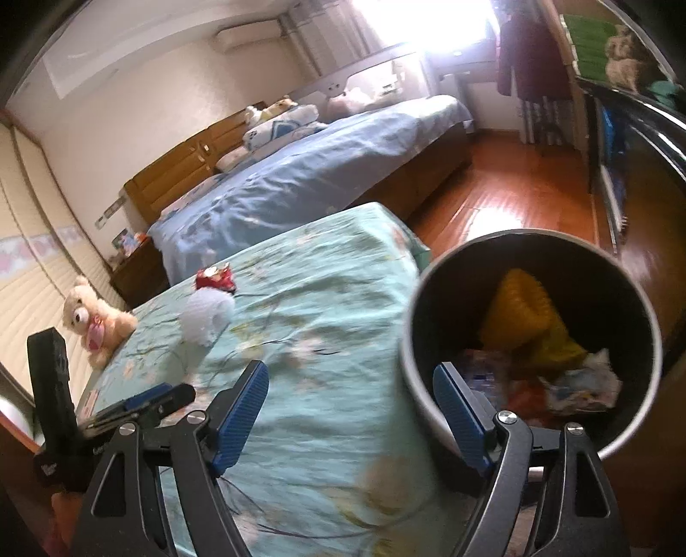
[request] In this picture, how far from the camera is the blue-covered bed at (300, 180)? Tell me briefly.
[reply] Looks like 72.1 centimetres.
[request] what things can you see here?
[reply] there's a bed, a teddy bear, a round bin with trash in it, a red crumpled item, a whitish translucent bumpy object and a black gripper.
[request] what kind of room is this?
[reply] a bedroom
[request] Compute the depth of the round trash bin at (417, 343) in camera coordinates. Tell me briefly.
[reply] Around 17.3 centimetres.
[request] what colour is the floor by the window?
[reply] the floor is a shiny reddish brown.
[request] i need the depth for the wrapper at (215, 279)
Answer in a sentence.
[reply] Its depth is about 33.6 centimetres.
